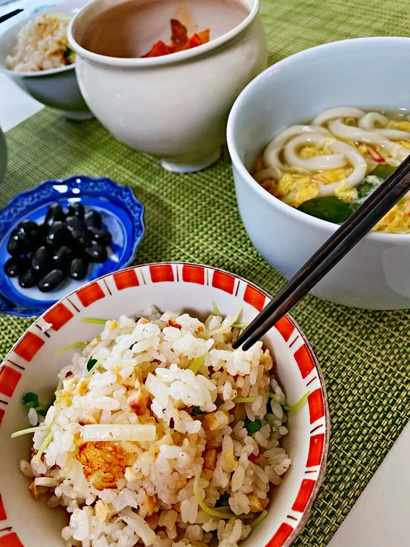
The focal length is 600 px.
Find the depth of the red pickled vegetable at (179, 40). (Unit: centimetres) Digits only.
41.9
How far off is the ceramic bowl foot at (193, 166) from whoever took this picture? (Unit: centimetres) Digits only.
41.2
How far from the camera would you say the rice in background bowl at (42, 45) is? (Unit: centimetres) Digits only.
45.4
